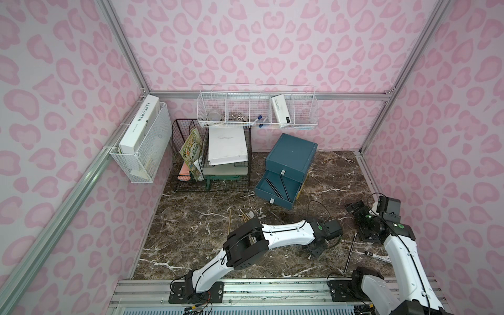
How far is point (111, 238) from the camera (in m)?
0.753
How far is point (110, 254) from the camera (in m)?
0.747
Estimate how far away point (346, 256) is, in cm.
83.5
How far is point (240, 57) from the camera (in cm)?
86.4
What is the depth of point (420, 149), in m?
0.846
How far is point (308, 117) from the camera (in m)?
1.029
